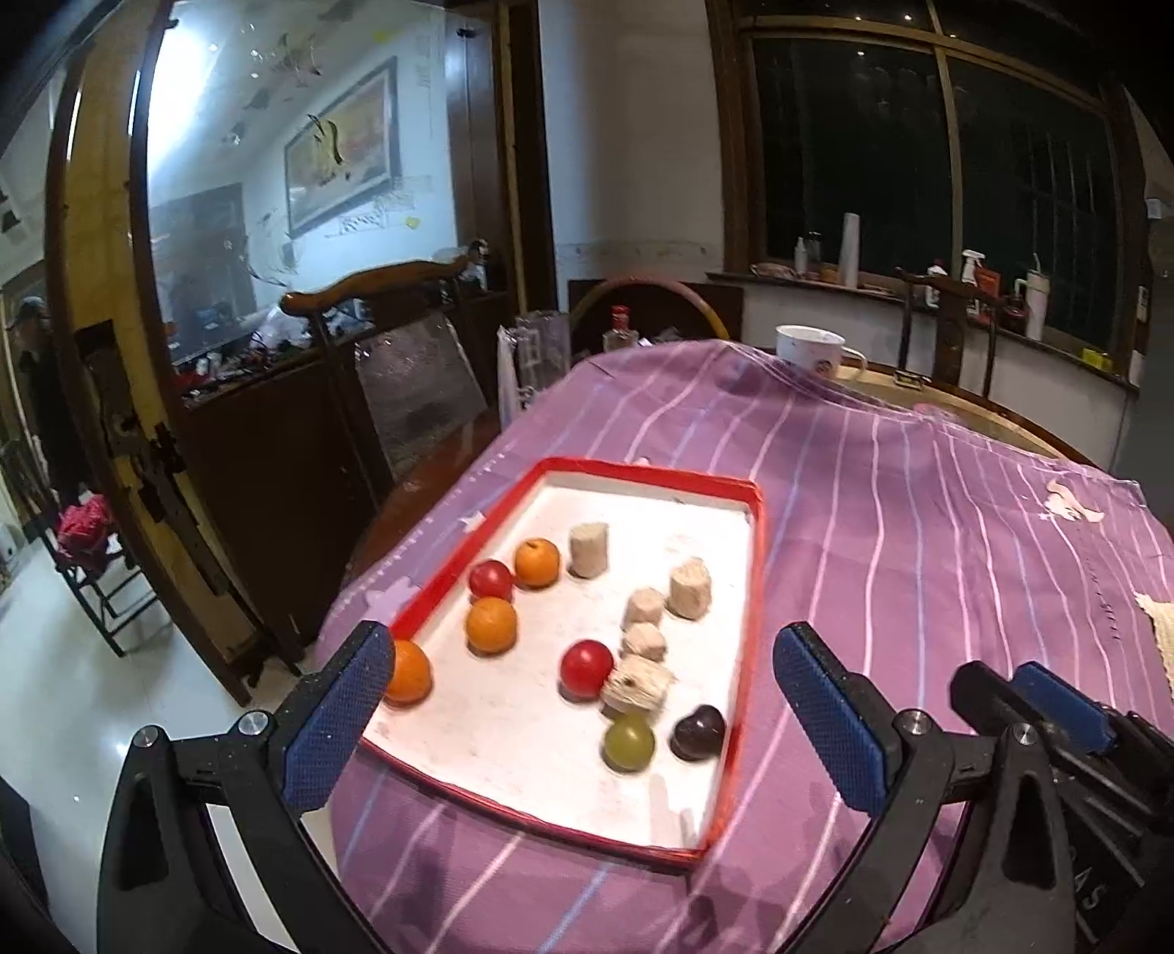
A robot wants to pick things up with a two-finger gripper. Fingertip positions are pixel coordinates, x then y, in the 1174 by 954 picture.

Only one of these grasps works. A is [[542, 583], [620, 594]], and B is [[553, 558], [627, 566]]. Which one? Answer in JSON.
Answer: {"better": "B", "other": "misses"}

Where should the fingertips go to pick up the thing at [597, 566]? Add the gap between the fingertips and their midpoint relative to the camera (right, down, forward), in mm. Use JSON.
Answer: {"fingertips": [[557, 561], [621, 557]], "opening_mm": 47, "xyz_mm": [3, 49, 327]}

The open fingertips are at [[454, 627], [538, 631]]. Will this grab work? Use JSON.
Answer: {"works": true}

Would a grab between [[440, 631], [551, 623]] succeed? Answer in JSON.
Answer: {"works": true}

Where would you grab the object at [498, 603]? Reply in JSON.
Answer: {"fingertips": [[453, 646], [536, 622]]}

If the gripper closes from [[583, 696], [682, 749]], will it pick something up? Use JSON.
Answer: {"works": true}

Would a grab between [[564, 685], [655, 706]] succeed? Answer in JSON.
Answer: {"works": false, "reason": "finger_hits_object"}

